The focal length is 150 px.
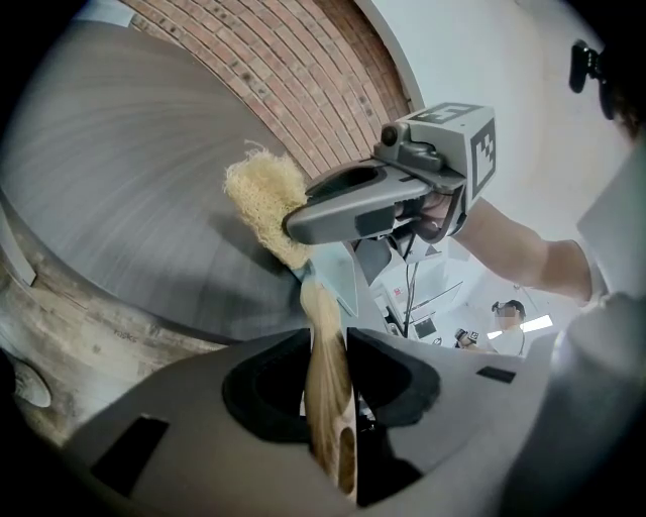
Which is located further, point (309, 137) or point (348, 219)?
point (309, 137)

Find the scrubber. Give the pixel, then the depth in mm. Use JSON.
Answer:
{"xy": [263, 199], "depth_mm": 90}

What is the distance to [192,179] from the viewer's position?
11.8 centimetres

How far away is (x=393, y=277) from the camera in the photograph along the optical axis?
1.316 metres

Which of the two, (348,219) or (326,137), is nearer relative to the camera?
(348,219)

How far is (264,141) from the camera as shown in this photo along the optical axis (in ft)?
1.324

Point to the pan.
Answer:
[338, 279]

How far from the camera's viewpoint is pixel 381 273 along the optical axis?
1.272m

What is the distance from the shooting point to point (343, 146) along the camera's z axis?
676mm

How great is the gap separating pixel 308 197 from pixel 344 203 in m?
0.030

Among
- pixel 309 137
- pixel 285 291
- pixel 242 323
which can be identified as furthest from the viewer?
pixel 309 137

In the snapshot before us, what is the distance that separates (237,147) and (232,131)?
67mm

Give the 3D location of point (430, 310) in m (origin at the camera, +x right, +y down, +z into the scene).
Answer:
(1.681, 0.863, 2.073)

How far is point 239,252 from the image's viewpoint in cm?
14.0

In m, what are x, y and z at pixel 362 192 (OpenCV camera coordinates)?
(0.025, -0.042, 0.093)

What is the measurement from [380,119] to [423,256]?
2.714ft

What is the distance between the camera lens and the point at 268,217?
0.097m

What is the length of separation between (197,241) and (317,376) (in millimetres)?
133

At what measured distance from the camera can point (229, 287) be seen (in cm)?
11.3
